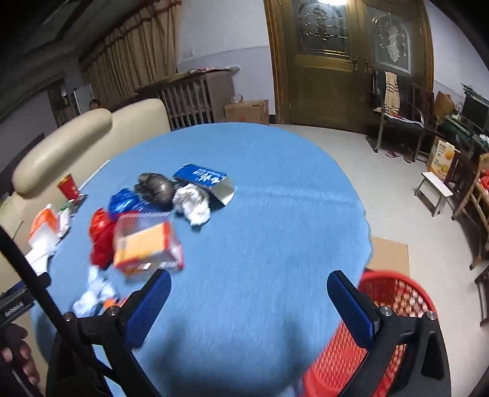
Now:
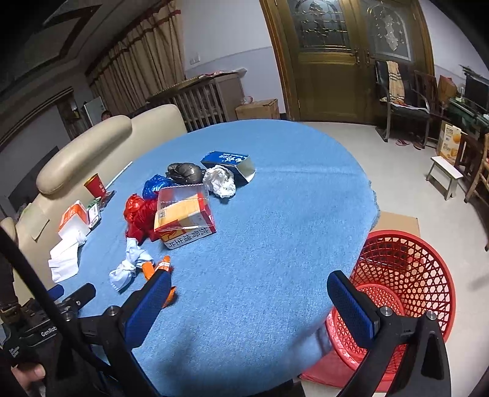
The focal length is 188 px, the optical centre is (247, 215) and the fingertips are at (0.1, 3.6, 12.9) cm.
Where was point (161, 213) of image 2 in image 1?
[124, 243]
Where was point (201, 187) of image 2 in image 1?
[167, 216]
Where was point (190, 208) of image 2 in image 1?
[154, 243]
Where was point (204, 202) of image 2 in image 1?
[170, 237]
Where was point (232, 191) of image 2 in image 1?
[206, 216]
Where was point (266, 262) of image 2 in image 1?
[240, 315]
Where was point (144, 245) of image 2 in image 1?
[109, 271]
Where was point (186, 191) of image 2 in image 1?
[152, 219]
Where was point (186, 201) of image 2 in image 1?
[152, 230]
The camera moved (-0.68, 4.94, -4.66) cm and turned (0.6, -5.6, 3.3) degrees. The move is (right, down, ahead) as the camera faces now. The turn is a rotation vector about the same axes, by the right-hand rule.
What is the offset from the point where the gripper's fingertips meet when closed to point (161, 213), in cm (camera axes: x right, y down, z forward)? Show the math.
Match in image 1: (124, 243)
Lens distortion: too large to triangulate
Depth ≈ 26.2 cm
Right of the camera ≈ -12.8 cm
Down from the camera ≈ -0.2 cm
From the fingertips = (right, down, depth) − fingertips = (-12.8, -0.2, 26.2) − (0.1, 3.6, 12.9) = (-12.9, -3.8, 13.3) cm
If I closed now, would that point be between the fingertips? no
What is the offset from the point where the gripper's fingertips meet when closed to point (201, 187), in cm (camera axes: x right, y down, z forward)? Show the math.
Match in image 1: (167, 216)
Lens distortion: small
Without the rotation = (167, 216) rotated by (-0.6, 5.6, -3.3) degrees = (188, 222)
Parallax in y = 222 − 187 = 35 px
Pixels from centre = 222 − 215 = 7 px
Depth = (focal length × move down − pixels from centre × move ahead) / parallax = (188 × 4.94 − 7 × (-4.66)) / 35 = (928.72 − (-32.62)) / 35 = 961.34 / 35 = 27.5 cm
Right of the camera ≈ -6.9 cm
Down from the camera ≈ -4.2 cm
From the fingertips = (right, down, depth) − fingertips = (-6.9, -4.2, 27.5) − (0.1, 3.6, 12.9) = (-7.0, -7.8, 14.6) cm
If I closed now, would that point be between the fingertips? no
